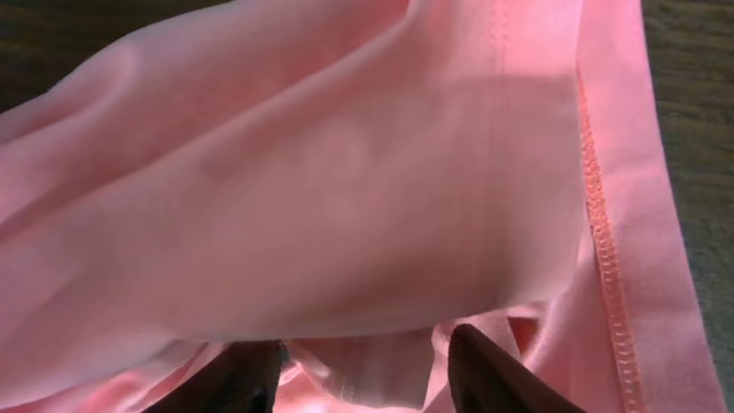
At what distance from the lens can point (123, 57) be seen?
0.324 ft

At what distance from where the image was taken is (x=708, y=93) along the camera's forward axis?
0.094m

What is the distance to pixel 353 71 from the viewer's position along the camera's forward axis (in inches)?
3.85

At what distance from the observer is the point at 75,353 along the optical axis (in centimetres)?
9.8

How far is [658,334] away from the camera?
99mm

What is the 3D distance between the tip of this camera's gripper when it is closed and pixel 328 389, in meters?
0.020

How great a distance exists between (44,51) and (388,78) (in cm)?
10.9

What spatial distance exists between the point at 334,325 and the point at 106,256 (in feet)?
0.211

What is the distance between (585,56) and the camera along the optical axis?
94 mm

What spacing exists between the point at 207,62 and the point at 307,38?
28 mm

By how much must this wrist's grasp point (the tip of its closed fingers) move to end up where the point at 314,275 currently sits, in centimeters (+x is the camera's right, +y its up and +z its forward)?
(-1.3, 1.6, 0.3)

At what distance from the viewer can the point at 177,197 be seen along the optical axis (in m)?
0.099

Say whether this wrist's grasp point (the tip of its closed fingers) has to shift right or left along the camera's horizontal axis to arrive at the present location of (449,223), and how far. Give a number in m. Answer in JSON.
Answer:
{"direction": "right", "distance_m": 0.023}

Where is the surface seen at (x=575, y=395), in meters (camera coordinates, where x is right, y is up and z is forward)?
(0.059, -0.053, 0.102)

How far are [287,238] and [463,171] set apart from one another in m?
0.049

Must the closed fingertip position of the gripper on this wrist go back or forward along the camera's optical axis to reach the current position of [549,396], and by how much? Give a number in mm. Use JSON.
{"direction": "back", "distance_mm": 36}

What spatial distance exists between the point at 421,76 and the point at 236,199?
58mm

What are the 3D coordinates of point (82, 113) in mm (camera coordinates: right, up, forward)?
(-77, 25, 100)

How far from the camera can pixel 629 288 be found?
100 mm

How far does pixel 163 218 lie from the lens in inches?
3.91

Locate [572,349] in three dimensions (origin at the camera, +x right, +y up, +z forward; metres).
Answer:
(0.058, -0.040, 0.102)
